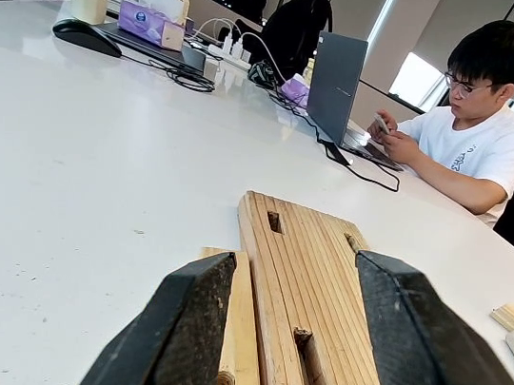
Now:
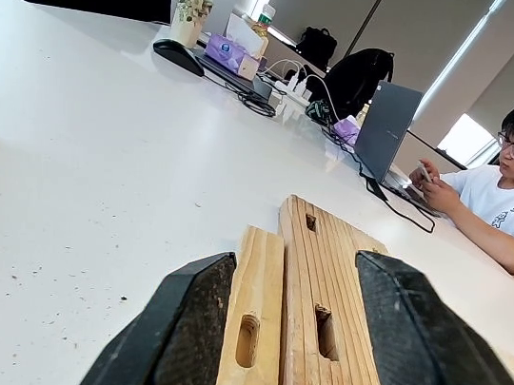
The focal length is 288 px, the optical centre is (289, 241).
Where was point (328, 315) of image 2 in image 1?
[310, 336]
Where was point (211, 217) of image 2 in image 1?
[159, 243]
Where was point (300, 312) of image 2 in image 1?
[278, 347]
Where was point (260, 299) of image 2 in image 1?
[231, 346]
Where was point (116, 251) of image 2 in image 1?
[42, 330]
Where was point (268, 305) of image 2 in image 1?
[241, 349]
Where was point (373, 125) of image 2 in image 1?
[322, 84]
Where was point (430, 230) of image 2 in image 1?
[396, 188]
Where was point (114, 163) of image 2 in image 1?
[22, 205]
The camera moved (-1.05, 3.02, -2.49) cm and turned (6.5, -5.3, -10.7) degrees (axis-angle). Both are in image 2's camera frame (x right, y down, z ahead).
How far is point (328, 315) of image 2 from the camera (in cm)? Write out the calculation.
Match in image 1: (310, 336)
Lens distortion: small
Without the rotation = (310, 336) rotated by (-6.5, 5.3, 10.7) degrees = (316, 380)
Parallax in y = 380 - 315 = 65 px
Pixels from centre = 380 - 241 = 139 px
Depth = (focal length * move down - pixels from centre * move ahead) / parallax = (288 * 3.02 - 139 * (-2.49)) / 65 = (869.76 - (-346.11)) / 65 = 1215.87 / 65 = 18.7 cm
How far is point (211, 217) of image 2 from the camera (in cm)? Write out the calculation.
Match in image 1: (159, 243)
Lens distortion: small
Without the rotation = (159, 243) rotated by (-6.5, 5.3, 10.7) degrees = (188, 254)
Parallax in y = 254 - 217 = 37 px
Pixels from centre = 254 - 241 = 13 px
Depth = (focal length * move down - pixels from centre * move ahead) / parallax = (288 * 3.02 - 13 * (-2.49)) / 37 = (869.76 - (-32.37)) / 37 = 902.13 / 37 = 24.4 cm
